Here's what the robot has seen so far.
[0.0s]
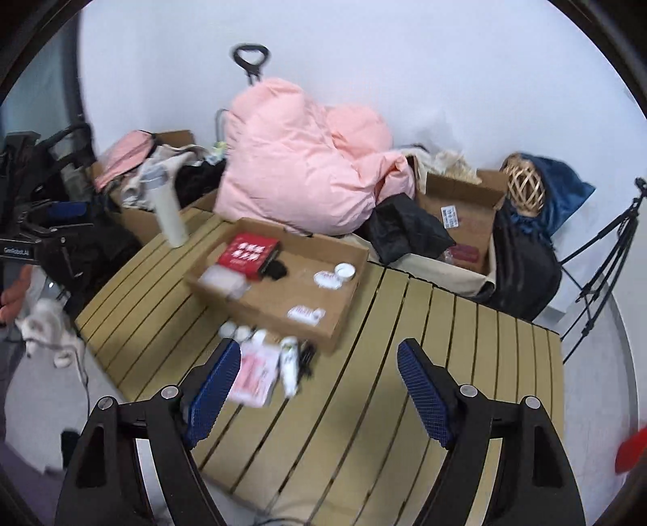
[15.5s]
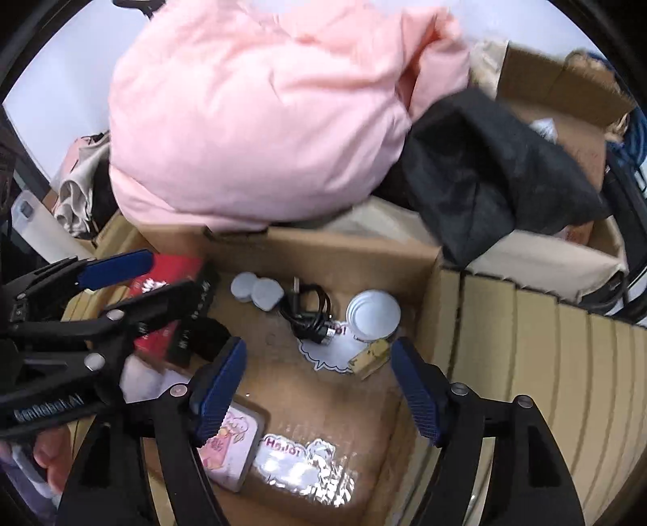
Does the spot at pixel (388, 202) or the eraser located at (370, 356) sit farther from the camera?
the spot at pixel (388, 202)
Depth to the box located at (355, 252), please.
161 millimeters
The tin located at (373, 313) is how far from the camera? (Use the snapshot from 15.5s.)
182 millimeters
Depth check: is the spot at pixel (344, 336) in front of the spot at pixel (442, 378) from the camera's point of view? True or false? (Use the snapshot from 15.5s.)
false
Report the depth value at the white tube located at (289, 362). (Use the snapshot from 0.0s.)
366 millimeters
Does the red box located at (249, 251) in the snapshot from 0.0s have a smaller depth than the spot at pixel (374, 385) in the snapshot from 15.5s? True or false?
false
